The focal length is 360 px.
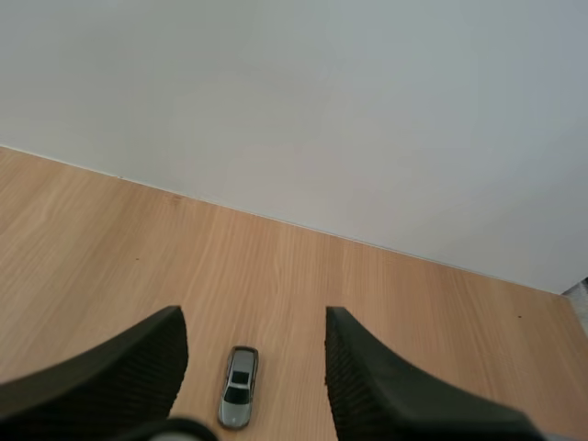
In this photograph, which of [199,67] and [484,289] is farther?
[484,289]

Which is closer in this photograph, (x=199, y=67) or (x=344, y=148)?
(x=199, y=67)

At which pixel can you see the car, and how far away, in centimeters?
(238, 401), 28.8 centimeters

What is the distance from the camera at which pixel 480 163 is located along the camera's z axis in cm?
35.5

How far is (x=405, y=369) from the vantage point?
3.18 inches

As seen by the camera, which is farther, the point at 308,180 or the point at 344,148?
the point at 308,180

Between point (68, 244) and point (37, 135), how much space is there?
0.462ft

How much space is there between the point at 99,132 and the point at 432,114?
342 mm

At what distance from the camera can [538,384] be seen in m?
0.393

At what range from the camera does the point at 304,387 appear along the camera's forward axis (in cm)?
32.5

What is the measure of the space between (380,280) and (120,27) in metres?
0.368

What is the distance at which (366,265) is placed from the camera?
43.8 cm

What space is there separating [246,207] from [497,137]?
0.279m

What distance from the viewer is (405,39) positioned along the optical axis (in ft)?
0.916

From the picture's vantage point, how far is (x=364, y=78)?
0.306 meters

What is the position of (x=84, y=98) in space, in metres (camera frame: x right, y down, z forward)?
(-0.213, -0.126, 0.354)

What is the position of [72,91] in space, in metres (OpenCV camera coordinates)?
(-0.222, -0.132, 0.349)

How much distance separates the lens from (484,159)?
0.351 metres
